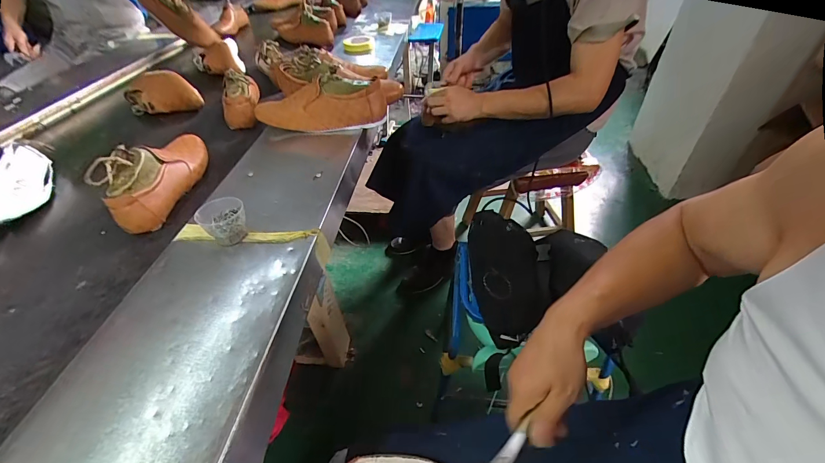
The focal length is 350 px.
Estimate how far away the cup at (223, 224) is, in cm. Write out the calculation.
Edges: (193, 218), (245, 218)
Physical size parallel to the image plane ≈ 7.7 cm
Apparent size = 245 − 193 = 52 px
Distance from the camera = focal length × physical size ÷ apparent size = 350 × 7.7 ÷ 52 = 51.8 cm
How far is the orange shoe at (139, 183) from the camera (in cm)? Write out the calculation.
Edges: (107, 209), (202, 138)
Physical size parallel to the image plane ≈ 22.2 cm
Apparent size = √((202 − 107)² + (209 − 138)²) = 119 px
Distance from the camera = focal length × physical size ÷ apparent size = 350 × 22.2 ÷ 119 = 65.3 cm
